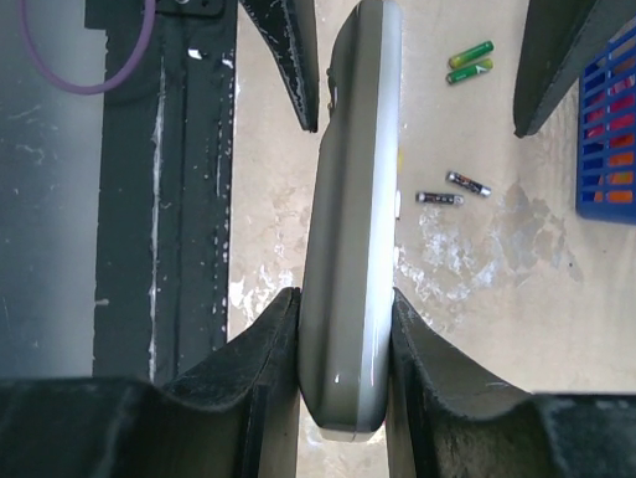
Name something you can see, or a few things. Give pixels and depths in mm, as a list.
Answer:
- grey remote control [356, 240]: 113 mm

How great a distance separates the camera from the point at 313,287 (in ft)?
0.377

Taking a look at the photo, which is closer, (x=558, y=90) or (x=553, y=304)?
(x=558, y=90)

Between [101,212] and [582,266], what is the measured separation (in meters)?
0.447

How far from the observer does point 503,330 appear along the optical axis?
45.5cm

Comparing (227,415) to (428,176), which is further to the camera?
(428,176)

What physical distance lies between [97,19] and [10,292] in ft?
0.801

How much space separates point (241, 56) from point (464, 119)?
0.213 meters

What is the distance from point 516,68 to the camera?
452 mm

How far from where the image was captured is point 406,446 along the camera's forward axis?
0.079m

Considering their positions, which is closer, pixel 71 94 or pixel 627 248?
pixel 71 94

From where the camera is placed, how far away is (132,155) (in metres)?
0.429

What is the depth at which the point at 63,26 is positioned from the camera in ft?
1.395

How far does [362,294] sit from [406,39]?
1.310 feet

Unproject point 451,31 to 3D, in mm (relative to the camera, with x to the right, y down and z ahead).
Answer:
(126, -195, 449)

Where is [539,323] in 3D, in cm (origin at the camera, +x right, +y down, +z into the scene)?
(21.4, 8.1, 45.7)

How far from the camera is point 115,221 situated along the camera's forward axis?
0.429 metres

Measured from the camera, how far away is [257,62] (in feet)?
1.446
